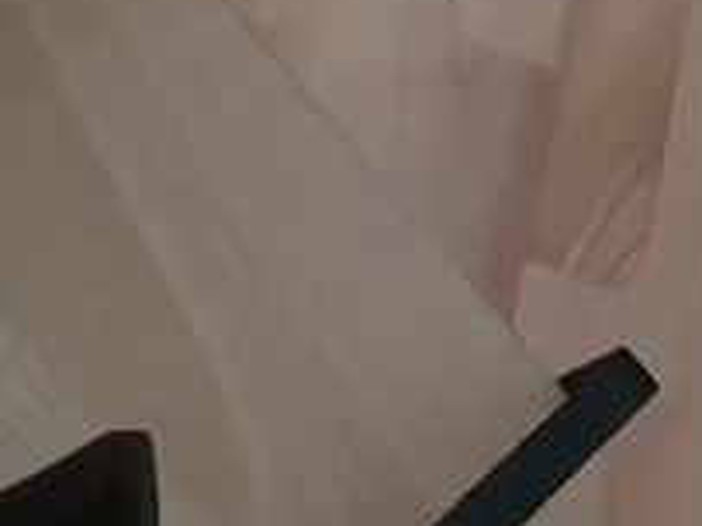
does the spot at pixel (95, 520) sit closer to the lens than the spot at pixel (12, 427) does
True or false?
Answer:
True
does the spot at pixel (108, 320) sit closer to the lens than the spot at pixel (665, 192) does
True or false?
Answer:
True
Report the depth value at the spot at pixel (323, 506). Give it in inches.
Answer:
8.9 in
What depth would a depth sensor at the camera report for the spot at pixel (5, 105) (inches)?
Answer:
9.3 in
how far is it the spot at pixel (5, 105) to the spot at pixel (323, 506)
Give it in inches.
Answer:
4.1 in
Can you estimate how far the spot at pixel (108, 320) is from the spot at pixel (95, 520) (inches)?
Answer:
5.6 in
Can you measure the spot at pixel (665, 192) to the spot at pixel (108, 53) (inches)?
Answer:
10.1 in
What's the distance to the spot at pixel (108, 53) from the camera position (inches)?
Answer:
9.6 in
